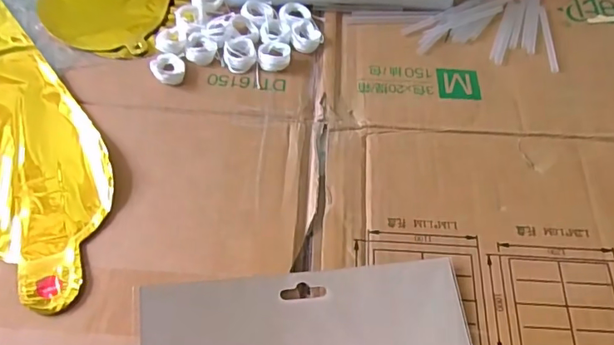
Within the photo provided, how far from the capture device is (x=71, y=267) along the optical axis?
1.054 ft

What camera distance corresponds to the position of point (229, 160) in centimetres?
36.8

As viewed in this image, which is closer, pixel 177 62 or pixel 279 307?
pixel 279 307

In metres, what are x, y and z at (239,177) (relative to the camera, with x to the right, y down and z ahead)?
(-0.049, 0.004, 0.361)

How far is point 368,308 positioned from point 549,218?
145 millimetres

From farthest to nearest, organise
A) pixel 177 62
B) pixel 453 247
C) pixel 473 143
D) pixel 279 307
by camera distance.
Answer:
pixel 177 62, pixel 473 143, pixel 453 247, pixel 279 307

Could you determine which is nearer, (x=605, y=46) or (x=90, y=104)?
(x=90, y=104)

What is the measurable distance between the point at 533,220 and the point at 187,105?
27.0 cm

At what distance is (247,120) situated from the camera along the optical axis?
38.9 centimetres

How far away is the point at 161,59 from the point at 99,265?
17.9 centimetres

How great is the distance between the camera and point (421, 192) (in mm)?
355

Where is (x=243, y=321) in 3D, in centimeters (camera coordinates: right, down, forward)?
(-3.8, 9.0, 29.9)

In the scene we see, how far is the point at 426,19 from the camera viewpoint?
17.70 inches

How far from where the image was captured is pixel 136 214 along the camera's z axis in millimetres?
344

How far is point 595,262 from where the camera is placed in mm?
332

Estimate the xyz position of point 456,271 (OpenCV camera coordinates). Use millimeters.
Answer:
(98, 65, 329)

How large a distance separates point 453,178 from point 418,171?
26mm

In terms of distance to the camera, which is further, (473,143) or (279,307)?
(473,143)

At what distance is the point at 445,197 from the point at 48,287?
0.269 m

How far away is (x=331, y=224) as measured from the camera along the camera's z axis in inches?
13.55

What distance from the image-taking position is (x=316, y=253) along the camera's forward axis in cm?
33.4

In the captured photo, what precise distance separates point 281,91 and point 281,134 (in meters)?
0.045

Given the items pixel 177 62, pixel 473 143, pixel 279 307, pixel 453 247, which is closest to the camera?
pixel 279 307
